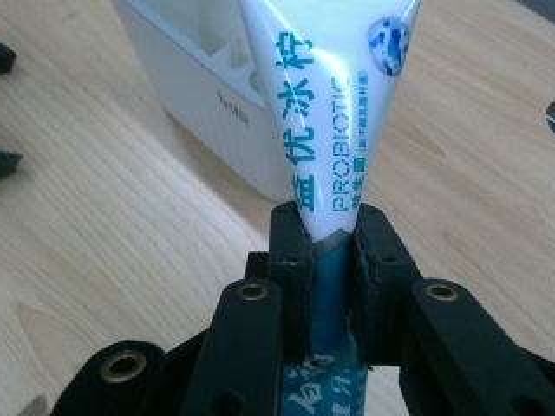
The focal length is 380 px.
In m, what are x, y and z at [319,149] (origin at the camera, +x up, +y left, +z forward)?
(0.012, -0.009, 0.080)

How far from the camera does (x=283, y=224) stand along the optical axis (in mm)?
91

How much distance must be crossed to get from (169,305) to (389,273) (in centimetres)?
19.8

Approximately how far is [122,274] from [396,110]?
23.8 centimetres

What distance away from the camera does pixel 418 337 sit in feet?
0.213

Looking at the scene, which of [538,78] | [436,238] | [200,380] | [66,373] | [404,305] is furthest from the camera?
[538,78]

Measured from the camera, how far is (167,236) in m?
0.262

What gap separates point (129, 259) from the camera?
25.4cm

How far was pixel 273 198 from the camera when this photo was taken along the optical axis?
0.267 metres

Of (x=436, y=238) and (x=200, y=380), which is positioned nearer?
(x=200, y=380)

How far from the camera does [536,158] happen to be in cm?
28.4

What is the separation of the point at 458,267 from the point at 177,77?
21.8 centimetres

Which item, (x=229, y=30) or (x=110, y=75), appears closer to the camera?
(x=229, y=30)

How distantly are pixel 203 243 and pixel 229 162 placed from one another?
0.202 ft

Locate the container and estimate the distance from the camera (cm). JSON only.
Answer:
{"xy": [202, 78], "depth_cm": 19.6}

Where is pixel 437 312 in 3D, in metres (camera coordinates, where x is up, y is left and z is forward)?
(-0.018, -0.027, 0.063)

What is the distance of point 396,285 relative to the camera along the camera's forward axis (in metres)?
0.074

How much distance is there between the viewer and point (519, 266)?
253 mm
